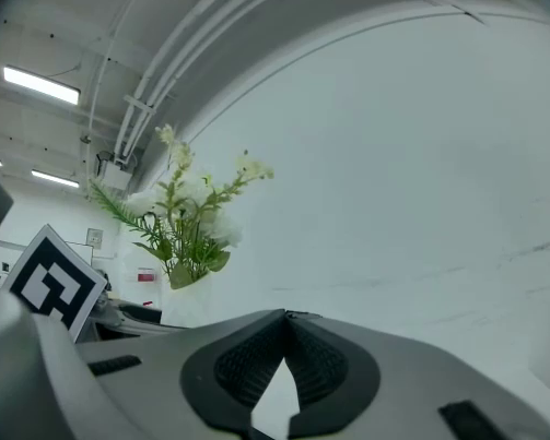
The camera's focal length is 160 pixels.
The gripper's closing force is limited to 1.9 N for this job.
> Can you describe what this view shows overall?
The view looks past a grey gripper with black, textured fingers in an indoor room with white walls. An arrangement of pale flowers and green leaves stands on the left, near a tilted black-and-white marker. Pipes and bright strip lights run along the ceiling above.
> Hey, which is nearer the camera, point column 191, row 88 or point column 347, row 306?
Point column 347, row 306 is closer.
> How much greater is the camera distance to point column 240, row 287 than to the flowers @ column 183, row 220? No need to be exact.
Point column 240, row 287 is 47 cm farther back.
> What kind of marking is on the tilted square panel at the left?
A blocky black-and-white pattern
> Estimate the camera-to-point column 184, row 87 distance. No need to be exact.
232 cm.
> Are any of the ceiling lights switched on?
Yes, the strip lights on the ceiling are lit.
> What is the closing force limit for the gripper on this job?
1.9 N
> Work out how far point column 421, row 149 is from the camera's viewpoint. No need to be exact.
The camera is 38 cm from point column 421, row 149.
